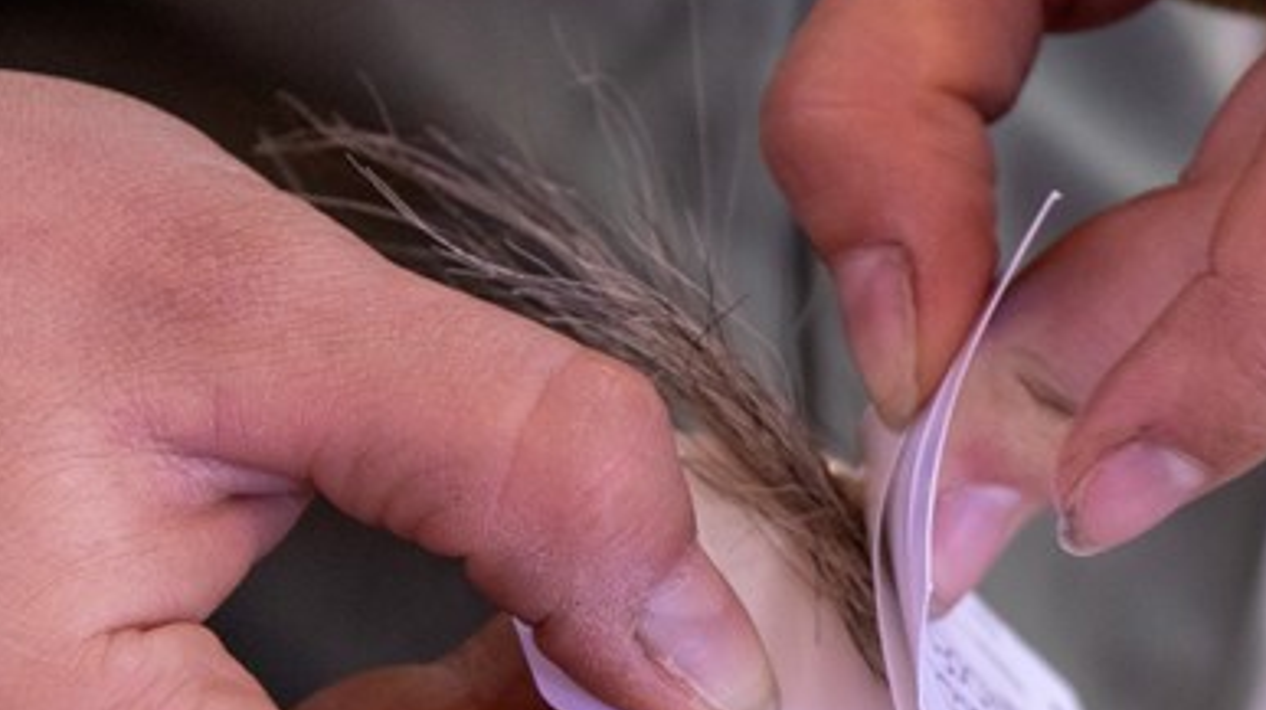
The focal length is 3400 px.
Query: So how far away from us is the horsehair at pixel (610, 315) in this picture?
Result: It's 29 centimeters away.
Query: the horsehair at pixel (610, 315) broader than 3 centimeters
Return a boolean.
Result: false
